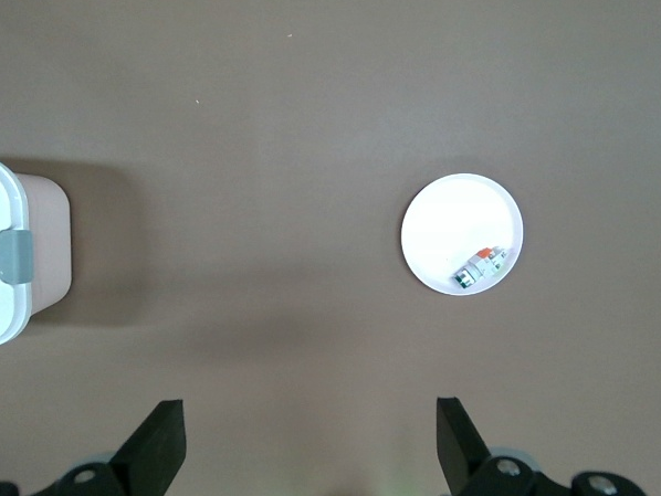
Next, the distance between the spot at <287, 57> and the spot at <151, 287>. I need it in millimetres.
410
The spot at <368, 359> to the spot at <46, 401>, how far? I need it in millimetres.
534
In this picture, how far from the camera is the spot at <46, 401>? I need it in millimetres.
705
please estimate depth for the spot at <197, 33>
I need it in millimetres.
631
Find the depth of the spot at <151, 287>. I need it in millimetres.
679
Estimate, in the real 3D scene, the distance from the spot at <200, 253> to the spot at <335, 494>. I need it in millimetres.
463
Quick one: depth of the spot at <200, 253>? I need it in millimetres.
671
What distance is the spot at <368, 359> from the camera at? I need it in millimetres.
687
